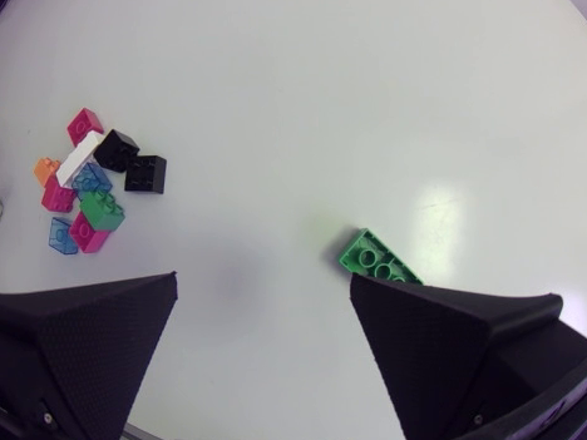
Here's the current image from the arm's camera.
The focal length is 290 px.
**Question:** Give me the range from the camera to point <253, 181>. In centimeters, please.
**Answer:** roughly 22.8 centimeters

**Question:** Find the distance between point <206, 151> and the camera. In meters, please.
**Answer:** roughly 0.231 meters

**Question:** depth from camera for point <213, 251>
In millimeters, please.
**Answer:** roughly 228 millimeters

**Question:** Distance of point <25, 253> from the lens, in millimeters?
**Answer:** roughly 242 millimeters

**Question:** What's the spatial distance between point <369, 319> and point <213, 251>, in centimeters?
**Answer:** roughly 15.9 centimeters

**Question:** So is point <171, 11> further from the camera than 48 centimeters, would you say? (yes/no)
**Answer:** no

